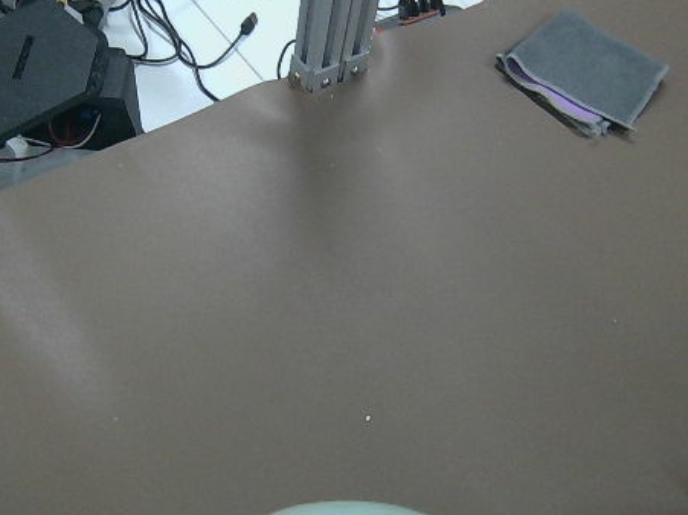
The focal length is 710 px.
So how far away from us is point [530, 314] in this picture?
53.6 centimetres
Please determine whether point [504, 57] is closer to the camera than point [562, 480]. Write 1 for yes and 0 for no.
0
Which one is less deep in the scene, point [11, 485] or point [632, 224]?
Point [11, 485]
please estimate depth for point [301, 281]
52.2 centimetres
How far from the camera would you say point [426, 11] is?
81.4 centimetres
